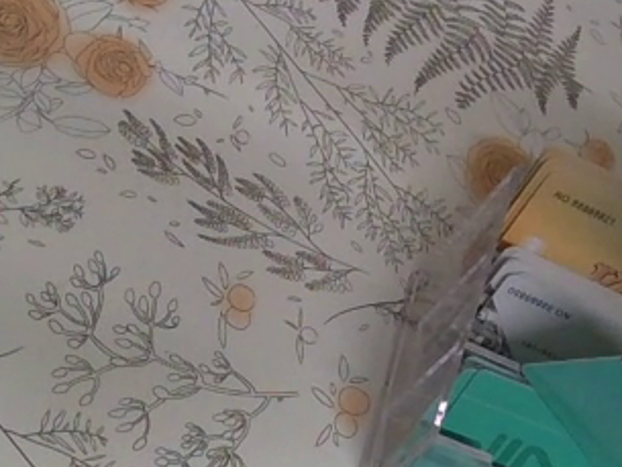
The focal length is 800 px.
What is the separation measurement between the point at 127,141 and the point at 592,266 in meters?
0.18

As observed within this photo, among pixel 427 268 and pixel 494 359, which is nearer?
pixel 494 359

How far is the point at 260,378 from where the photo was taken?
0.29 metres

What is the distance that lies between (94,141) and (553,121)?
21.5 centimetres

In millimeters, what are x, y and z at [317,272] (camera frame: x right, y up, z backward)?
(2, -16, -313)

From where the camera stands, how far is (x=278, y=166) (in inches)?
12.77

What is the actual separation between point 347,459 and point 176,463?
6.4cm

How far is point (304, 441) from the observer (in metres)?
0.29

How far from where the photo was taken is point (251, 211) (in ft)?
1.03

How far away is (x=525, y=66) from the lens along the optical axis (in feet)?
1.29

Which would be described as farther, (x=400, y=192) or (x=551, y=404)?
(x=400, y=192)

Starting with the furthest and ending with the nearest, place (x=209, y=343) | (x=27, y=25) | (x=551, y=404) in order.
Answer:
1. (x=27, y=25)
2. (x=209, y=343)
3. (x=551, y=404)

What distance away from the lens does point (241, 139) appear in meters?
0.32

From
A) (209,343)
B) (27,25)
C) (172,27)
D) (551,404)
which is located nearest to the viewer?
(551,404)

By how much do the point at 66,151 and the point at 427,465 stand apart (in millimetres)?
172

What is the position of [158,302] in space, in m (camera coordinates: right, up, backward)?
(-0.056, -0.025, -0.286)

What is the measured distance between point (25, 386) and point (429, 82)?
8.64 inches

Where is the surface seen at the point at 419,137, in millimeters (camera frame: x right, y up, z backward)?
(47, 41, -355)

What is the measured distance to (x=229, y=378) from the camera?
0.934 ft

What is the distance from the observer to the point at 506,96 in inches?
15.03

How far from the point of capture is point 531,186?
275 millimetres

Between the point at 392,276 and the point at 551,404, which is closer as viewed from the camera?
the point at 551,404

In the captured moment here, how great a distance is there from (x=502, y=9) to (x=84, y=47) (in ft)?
0.67
